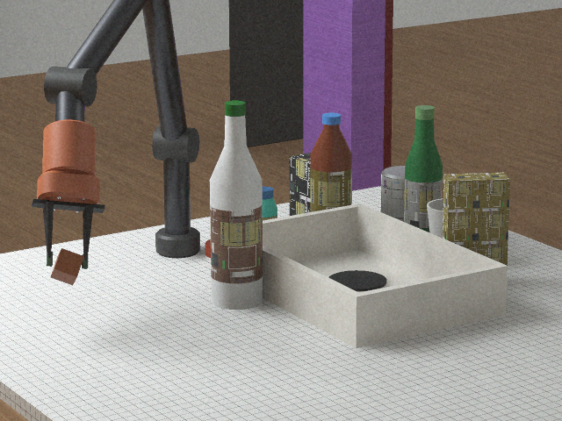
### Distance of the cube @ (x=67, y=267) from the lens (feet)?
about 8.3 ft

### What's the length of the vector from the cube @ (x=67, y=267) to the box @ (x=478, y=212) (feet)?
about 2.1 ft

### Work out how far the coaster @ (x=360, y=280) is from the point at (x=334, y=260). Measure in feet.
about 0.4 ft

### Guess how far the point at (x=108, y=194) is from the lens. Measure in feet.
about 18.8 ft

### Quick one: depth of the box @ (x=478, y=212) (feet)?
about 9.0 ft

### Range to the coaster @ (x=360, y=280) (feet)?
about 9.1 ft

